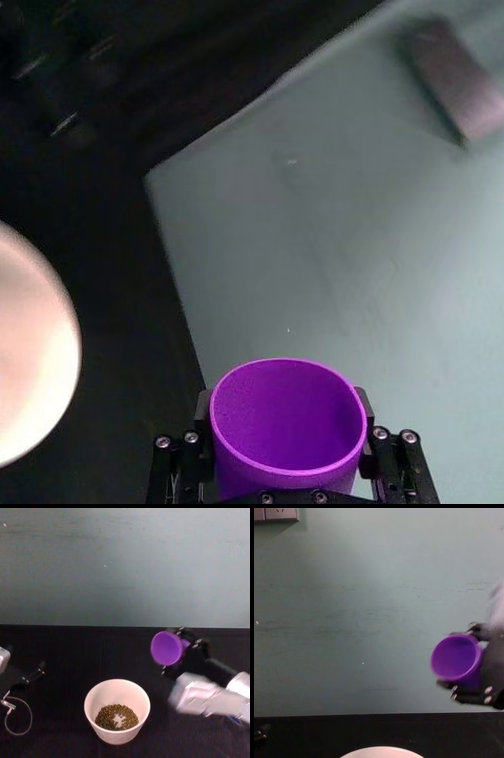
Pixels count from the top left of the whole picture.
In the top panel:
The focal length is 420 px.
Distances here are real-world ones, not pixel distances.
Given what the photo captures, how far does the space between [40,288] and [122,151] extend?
1.229ft

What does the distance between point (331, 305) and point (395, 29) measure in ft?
1.918

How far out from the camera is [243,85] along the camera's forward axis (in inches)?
34.37

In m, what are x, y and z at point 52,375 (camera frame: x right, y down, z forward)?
(-0.117, 0.073, 0.242)

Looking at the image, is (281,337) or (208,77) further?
(208,77)

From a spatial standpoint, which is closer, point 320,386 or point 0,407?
point 320,386

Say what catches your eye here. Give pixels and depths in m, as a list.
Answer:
- cup [286,441]: 0.164 m

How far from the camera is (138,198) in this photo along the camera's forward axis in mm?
568

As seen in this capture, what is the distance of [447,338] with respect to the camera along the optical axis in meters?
0.682

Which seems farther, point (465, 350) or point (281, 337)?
point (281, 337)

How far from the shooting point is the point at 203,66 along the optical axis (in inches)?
33.02

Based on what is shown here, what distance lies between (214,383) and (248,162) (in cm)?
47.3

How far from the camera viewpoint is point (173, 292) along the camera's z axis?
1.780ft

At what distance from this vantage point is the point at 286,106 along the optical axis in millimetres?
904

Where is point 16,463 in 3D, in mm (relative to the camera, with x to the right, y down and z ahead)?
(-155, 139, 270)

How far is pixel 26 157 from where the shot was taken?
41.7cm

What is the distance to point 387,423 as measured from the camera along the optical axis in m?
0.691

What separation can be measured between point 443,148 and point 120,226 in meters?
0.592
